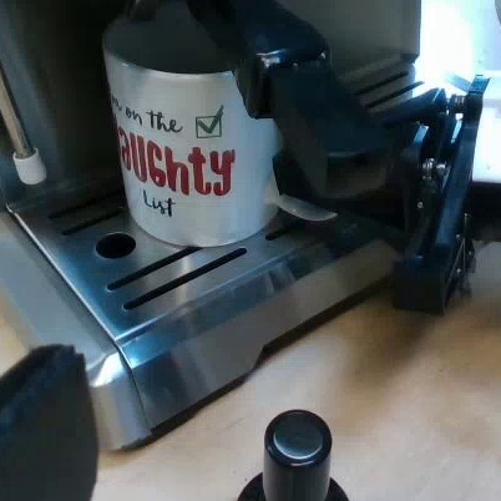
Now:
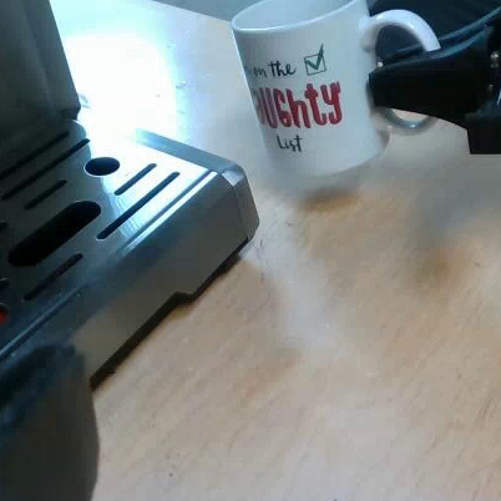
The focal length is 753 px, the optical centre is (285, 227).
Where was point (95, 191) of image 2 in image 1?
hidden
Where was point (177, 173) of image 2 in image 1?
hidden
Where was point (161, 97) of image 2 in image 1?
[483, 63]
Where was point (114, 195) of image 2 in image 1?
hidden
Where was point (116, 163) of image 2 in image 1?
hidden
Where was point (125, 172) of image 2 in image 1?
hidden
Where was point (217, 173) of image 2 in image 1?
out of view
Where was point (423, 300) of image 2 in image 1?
out of view
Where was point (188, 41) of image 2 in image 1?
out of view
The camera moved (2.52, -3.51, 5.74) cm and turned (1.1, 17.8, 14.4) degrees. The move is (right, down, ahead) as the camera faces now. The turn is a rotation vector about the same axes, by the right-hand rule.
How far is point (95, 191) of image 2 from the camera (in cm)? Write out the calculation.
In image 1: hidden, so can't triangulate
Depth by eye ≈ 39.7 cm
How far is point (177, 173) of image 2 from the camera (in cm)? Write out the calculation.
In image 1: hidden, so can't triangulate
Depth by eye ≈ 41.2 cm
